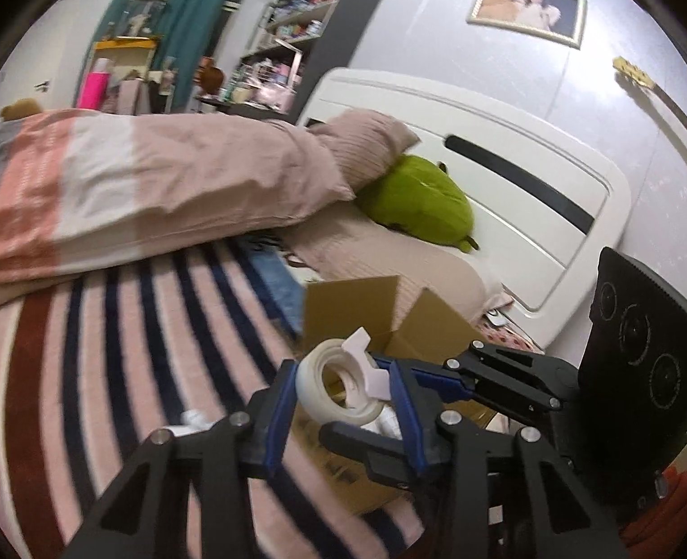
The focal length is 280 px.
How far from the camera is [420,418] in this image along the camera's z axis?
7.4 centimetres

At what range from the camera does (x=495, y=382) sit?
11.2 centimetres

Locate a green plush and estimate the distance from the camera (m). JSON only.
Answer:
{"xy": [417, 206], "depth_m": 0.659}

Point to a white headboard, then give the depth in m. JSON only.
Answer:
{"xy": [502, 169], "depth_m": 0.661}

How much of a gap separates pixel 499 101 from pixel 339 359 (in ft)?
3.072

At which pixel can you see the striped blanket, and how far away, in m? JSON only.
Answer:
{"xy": [120, 350], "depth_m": 0.264}

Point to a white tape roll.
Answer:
(332, 386)

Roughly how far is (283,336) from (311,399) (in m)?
0.320

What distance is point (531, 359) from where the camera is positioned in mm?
129

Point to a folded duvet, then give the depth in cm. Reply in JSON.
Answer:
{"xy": [165, 188], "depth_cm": 38.3}

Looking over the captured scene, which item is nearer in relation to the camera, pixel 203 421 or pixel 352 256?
pixel 203 421

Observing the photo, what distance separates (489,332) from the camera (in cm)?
58.6

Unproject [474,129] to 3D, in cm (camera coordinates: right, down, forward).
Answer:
(41.1, -48.0, 71.0)

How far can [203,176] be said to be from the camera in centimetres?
42.8

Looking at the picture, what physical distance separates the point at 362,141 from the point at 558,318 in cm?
66.6

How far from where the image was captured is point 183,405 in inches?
9.88

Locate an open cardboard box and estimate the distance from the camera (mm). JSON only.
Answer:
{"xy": [350, 305], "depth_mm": 273}

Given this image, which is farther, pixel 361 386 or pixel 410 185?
pixel 410 185

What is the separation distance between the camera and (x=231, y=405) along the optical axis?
278 mm

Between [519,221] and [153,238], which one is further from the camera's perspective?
[519,221]

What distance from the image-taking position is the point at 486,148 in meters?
0.689

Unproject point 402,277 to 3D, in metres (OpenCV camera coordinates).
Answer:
(0.110, -0.004, 0.503)

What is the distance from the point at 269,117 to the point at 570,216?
4.601 feet
